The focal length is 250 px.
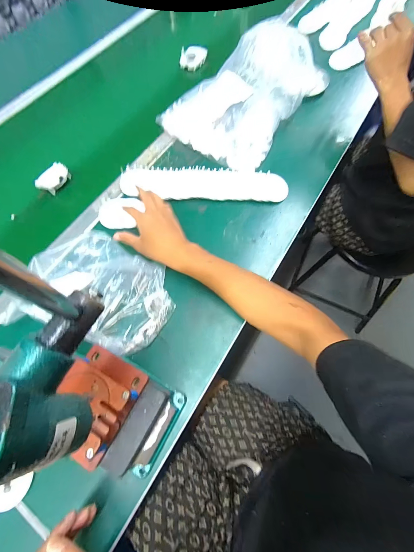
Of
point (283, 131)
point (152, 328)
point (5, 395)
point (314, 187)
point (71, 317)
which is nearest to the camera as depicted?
point (5, 395)

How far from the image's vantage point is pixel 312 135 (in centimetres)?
56.9

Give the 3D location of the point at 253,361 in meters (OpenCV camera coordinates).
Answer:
(0.195, 0.355, 1.043)

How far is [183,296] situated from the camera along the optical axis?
425 mm

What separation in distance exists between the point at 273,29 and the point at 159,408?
28.80 inches

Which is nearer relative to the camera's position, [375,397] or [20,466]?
[20,466]

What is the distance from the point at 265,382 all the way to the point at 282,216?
771mm

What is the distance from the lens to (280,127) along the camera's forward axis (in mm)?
570

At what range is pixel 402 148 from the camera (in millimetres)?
471

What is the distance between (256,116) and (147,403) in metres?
0.57

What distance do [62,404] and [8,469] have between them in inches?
1.86

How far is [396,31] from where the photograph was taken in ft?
1.50

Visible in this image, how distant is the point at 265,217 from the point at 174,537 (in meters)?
0.54

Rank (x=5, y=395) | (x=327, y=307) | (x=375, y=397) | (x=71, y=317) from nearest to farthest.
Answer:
(x=5, y=395), (x=71, y=317), (x=375, y=397), (x=327, y=307)

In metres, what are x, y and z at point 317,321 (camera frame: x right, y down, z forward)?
(0.148, 0.061, 0.336)

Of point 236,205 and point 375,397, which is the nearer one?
point 375,397

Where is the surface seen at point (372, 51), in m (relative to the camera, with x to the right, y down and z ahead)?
(0.321, -0.435, 0.484)

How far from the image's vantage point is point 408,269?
700 millimetres

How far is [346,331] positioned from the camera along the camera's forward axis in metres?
1.10

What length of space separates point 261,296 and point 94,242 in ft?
0.98

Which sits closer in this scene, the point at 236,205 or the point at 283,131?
the point at 236,205

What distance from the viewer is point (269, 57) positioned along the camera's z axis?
0.52 metres

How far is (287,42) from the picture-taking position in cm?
51.6
